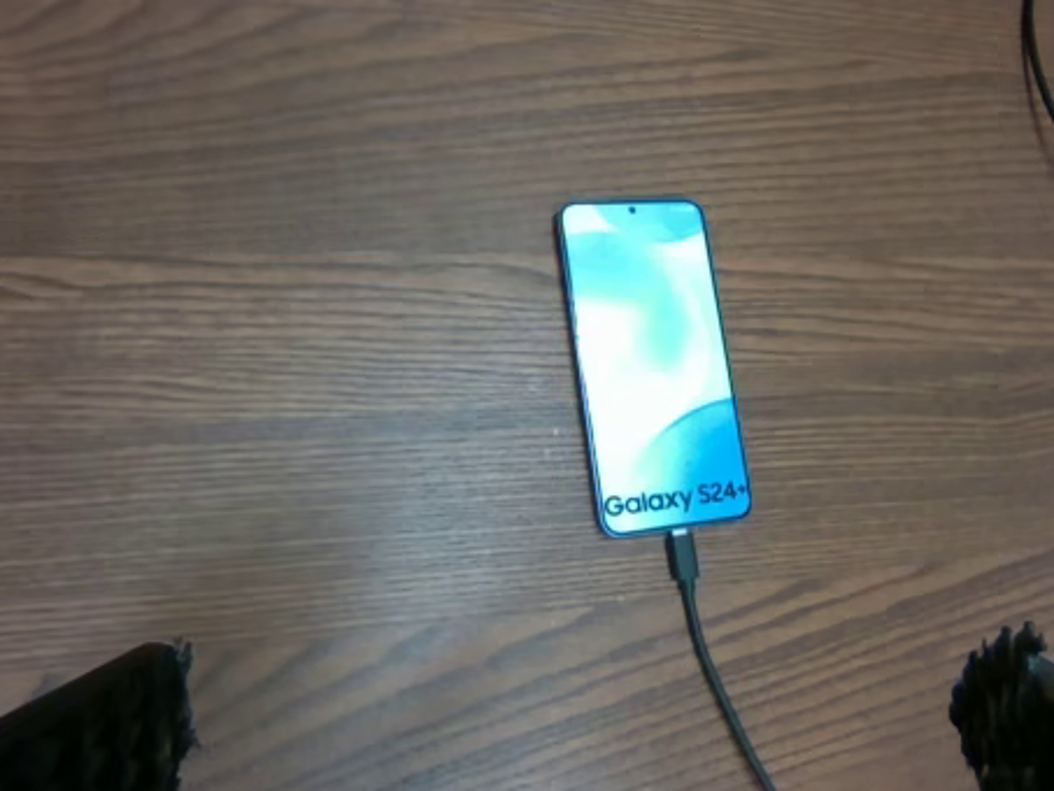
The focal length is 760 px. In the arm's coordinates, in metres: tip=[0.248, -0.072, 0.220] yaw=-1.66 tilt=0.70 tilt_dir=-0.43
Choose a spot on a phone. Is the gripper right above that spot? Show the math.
Phone: at (668, 457)
Spot straight below the gripper: (398, 604)
Offset right in the image ~ 0.120 m
Offset up in the image ~ 0.066 m
Image right, in the arm's axes = (cos(yaw), sin(yaw)) = (cos(-1.66), sin(-1.66)) = (-0.089, -0.996)
Image up, in the arm's axes = (-sin(yaw), cos(yaw)) = (0.996, -0.089)
Move = offset right * image right + offset up * image up = 0.120 * (-0.089, -0.996) + 0.066 * (0.996, -0.089) = (0.055, -0.125) m
New position = tip + move = (0.248, -0.072) + (0.055, -0.125) = (0.303, -0.197) m
Length of the move = sqrt(0.055**2 + (-0.125)**2) = 0.137 m
Lined up (within 0.02 m)? 0.137 >= 0.02, so no
